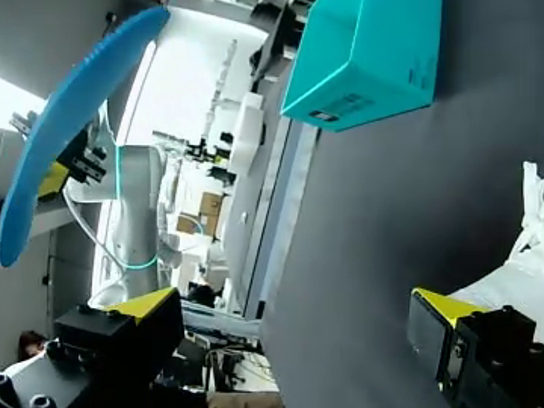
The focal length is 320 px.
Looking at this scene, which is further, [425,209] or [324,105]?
[324,105]

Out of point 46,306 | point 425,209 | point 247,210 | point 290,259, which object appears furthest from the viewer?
point 46,306

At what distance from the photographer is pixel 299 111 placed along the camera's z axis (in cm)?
62.8

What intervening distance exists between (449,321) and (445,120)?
0.350 metres

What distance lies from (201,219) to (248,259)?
317.0cm

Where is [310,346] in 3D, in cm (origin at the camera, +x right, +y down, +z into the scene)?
(7.4, 29.3, 60.1)

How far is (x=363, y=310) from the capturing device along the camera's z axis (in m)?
0.453

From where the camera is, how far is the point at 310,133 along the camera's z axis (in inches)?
36.38

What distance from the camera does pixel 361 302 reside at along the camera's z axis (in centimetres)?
46.1

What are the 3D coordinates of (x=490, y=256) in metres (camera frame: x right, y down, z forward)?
(0.207, 0.055, 0.251)

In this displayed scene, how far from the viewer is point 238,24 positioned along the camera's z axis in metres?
4.396

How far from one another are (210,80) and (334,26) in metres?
4.178

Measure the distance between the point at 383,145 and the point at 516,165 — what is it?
10.84 inches

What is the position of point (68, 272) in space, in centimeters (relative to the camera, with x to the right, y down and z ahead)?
(-340.7, 120.5, 445.6)

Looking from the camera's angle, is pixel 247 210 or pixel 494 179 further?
pixel 247 210

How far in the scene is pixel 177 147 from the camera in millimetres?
1653

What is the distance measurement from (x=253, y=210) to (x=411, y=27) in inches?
50.59

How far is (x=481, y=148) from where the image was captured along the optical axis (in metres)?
0.286

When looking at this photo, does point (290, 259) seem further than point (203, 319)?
No

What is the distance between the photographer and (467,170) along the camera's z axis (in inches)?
11.96

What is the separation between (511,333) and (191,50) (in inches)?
202.17

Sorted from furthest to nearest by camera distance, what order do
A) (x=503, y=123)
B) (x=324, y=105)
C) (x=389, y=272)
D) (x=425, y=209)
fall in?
(x=324, y=105) → (x=389, y=272) → (x=425, y=209) → (x=503, y=123)

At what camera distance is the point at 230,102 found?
13.183 ft
